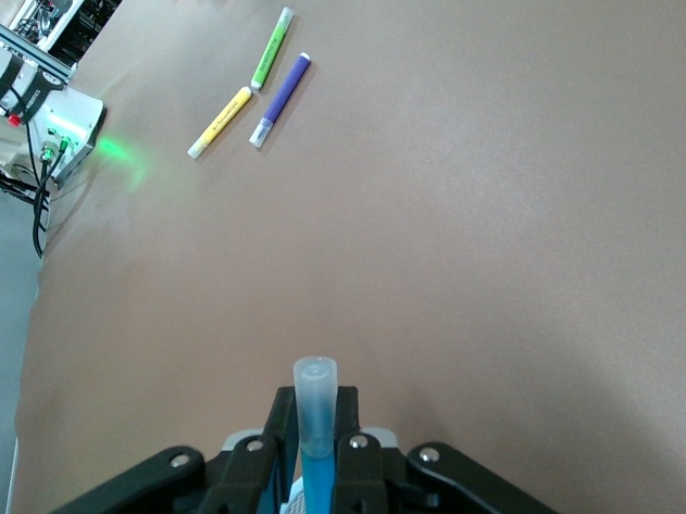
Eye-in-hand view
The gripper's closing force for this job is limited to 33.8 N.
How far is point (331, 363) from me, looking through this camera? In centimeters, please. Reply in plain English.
Measured from the camera, point (331, 363) is 16.0 centimeters away.

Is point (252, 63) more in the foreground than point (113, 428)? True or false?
False.

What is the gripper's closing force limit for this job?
33.8 N

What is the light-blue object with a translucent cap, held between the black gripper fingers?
A marker pen

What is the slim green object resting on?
It is resting on the flat brownish surface.

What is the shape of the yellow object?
Long, thin cylinder

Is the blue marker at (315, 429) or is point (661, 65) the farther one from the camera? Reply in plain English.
Of the two, the blue marker at (315, 429) and point (661, 65), the farther is point (661, 65).

